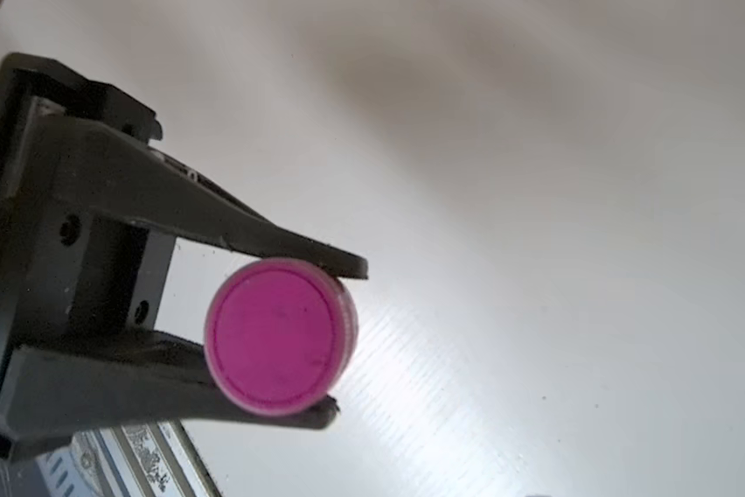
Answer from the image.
Q: Tell me the width of the round magenta lid in the real world.
A: 37 mm
Q: So how far away from us is the round magenta lid in this picture?
A: 151 mm
